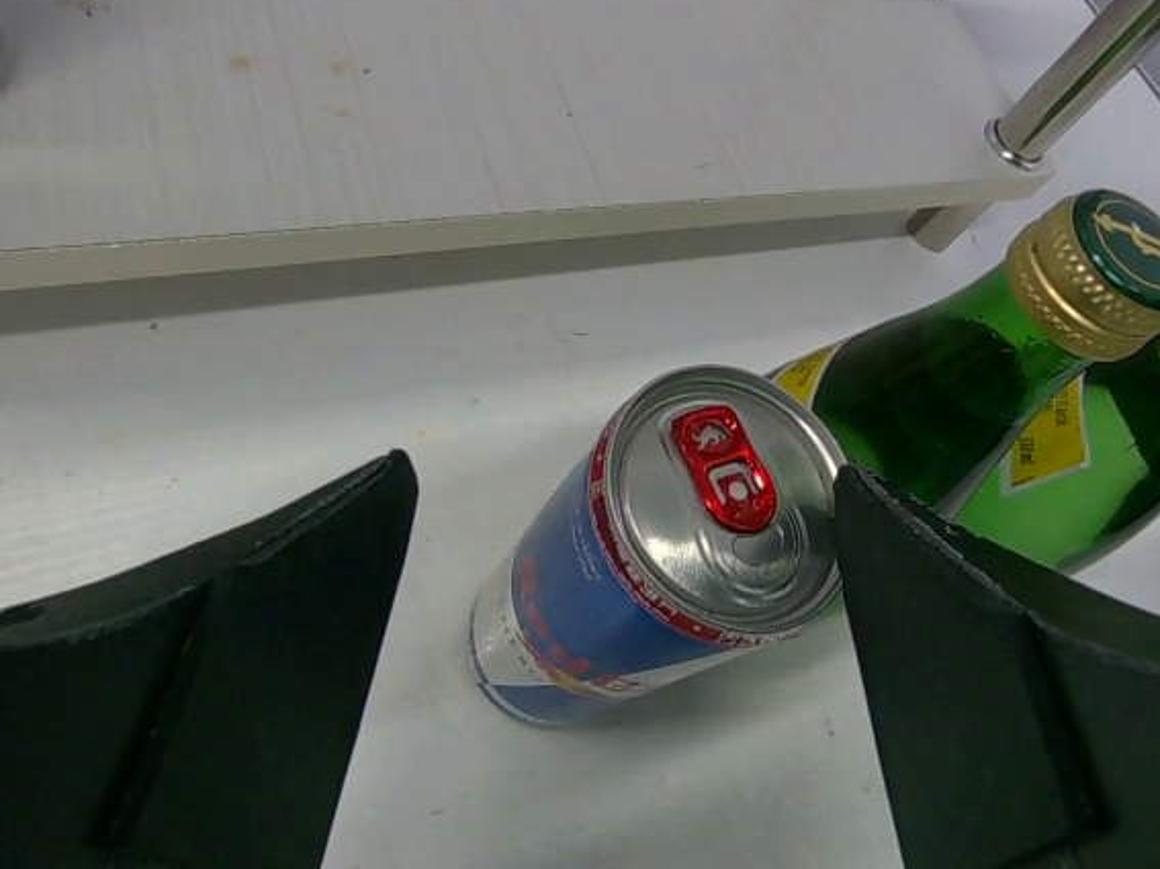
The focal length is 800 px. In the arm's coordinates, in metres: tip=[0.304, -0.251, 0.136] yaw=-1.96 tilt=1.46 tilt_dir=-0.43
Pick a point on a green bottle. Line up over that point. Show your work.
Green bottle: at (1126, 438)
Going straight down, the gripper lands at: (619, 478)
Error right in the picture ≈ 0.132 m
Error up in the picture ≈ 0.034 m
Picture right, in the arm's axes = (cos(yaw), sin(yaw)) = (cos(-1.96), sin(-1.96)) = (-0.379, -0.925)
Picture up, in the arm's axes = (-sin(yaw), cos(yaw)) = (0.925, -0.379)
Move = error right * picture right + error up * picture up = 0.132 * (-0.379, -0.925) + 0.034 * (0.925, -0.379) = (-0.019, -0.135) m
New position = tip + move = (0.304, -0.251) + (-0.019, -0.135) = (0.285, -0.386) m
Length of the move = sqrt((-0.019)^2 + (-0.135)^2) = 0.136 m
Lined up already (within 0.02 m)? 0.136 >= 0.02, so no
